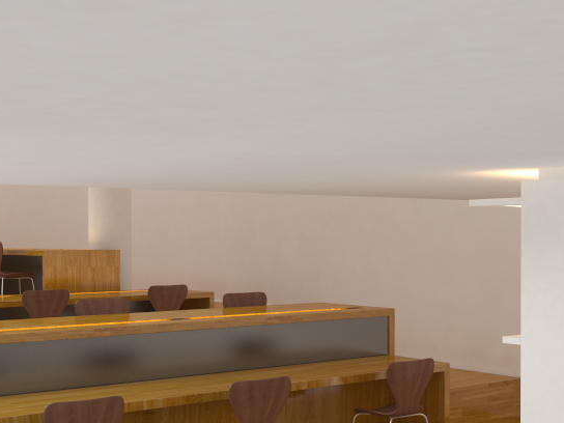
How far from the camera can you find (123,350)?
4.96 m

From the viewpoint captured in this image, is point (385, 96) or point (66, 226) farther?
point (66, 226)

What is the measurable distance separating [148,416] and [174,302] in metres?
2.72

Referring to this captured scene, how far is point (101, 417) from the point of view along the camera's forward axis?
156 inches

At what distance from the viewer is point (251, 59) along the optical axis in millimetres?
837

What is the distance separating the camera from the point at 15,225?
11668mm

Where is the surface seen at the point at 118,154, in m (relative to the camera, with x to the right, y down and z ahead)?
(-0.31, -0.11, 1.75)

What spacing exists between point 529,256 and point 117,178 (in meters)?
1.06

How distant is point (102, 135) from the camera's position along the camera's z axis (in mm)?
1420

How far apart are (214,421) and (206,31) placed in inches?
187

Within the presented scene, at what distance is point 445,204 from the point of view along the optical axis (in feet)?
25.6

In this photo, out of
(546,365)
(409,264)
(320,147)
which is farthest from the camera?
(409,264)

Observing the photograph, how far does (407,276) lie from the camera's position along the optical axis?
8.10m

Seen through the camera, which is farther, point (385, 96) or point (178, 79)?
point (385, 96)

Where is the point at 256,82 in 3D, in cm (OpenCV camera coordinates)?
(-3, -13, 96)

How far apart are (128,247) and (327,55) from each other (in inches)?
331

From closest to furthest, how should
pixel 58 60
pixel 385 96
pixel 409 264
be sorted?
pixel 58 60 < pixel 385 96 < pixel 409 264

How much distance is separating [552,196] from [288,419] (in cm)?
378

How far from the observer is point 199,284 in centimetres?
1063

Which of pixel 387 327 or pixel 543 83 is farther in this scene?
pixel 387 327

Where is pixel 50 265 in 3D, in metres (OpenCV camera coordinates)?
(-2.06, 0.48, 8.06)

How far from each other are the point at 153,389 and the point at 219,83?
3.97 metres

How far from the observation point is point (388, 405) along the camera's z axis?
18.3 feet
